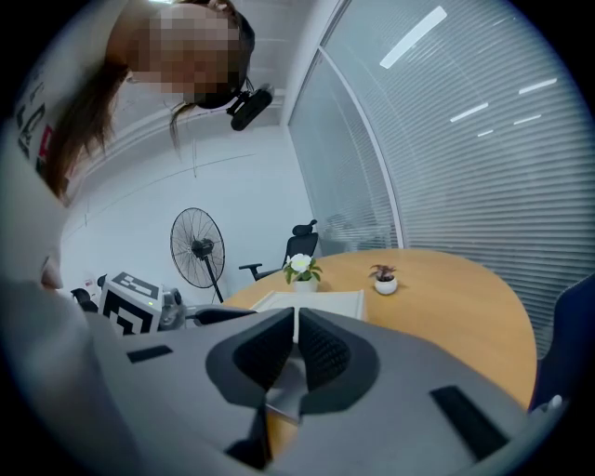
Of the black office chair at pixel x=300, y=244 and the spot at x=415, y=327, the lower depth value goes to the spot at x=415, y=327.
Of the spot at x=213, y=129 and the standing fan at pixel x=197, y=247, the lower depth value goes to the standing fan at pixel x=197, y=247.
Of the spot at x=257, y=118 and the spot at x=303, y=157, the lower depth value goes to the spot at x=303, y=157.
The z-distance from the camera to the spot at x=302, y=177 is 6 feet.
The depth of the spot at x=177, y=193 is 5 feet.
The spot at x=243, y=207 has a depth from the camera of 5 feet.
